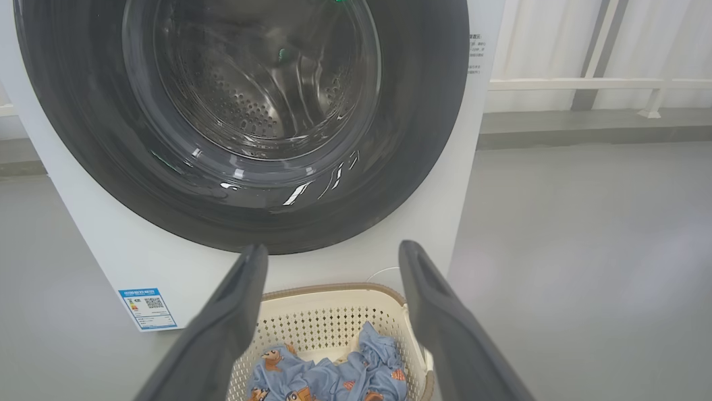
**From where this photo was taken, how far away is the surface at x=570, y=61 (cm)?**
132.2

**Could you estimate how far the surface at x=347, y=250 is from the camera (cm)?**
56.1

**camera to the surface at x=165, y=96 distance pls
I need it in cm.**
40.3

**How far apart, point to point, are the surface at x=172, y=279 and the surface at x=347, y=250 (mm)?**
287

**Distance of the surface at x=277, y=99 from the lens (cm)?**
45.4

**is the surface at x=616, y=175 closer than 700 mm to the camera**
no

